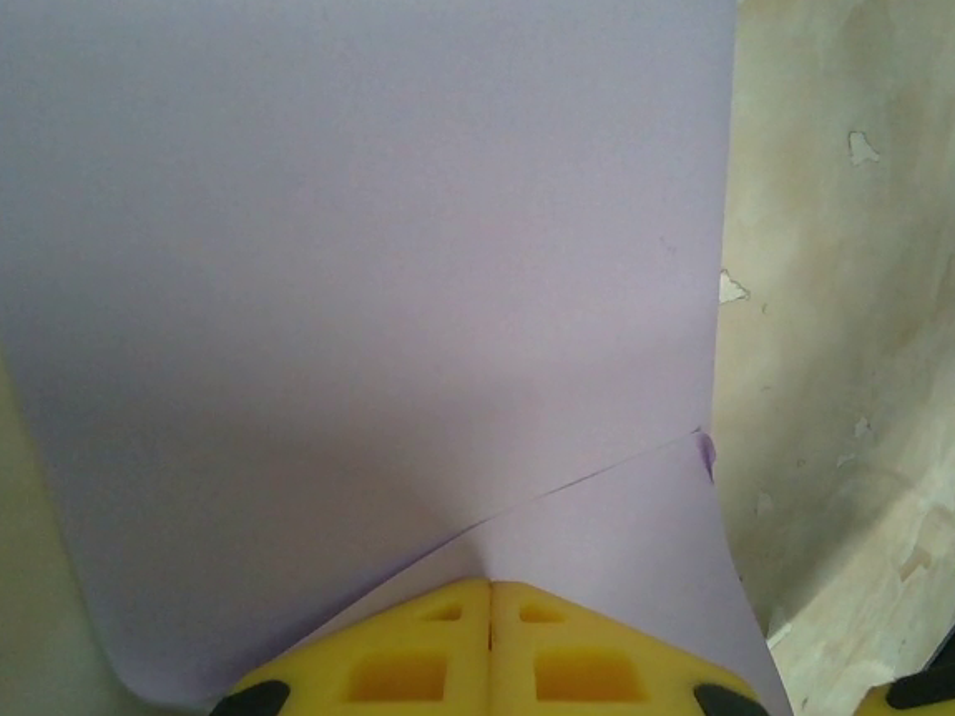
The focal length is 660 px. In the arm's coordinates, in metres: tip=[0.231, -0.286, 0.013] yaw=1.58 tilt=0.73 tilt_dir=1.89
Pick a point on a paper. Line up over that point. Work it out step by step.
Paper: pixel (349, 253)
Spot straight below the gripper: (482, 609)
Gap right in the picture ≈ -0.019 m
Gap up in the picture ≈ 0.052 m
Picture right, in the arm's axes = (cos(yaw), sin(yaw)) = (cos(1.58), sin(1.58)) = (-0.009, 1.000)
Picture up, in the arm's axes = (-sin(yaw), cos(yaw)) = (-1.000, -0.009)
Move = gap right × picture right + gap up × picture up = -0.019 × (-0.009, 1.000) + 0.052 × (-1.000, -0.009) = (-0.052, -0.019) m
Goal = tip + move = (0.231, -0.286) + (-0.052, -0.019) = (0.179, -0.305) m
Length of the move = √((-0.052)² + (-0.019)²) = 0.055 m
Already lined up (within 0.02 m)? 0.055 ≥ 0.02, so no
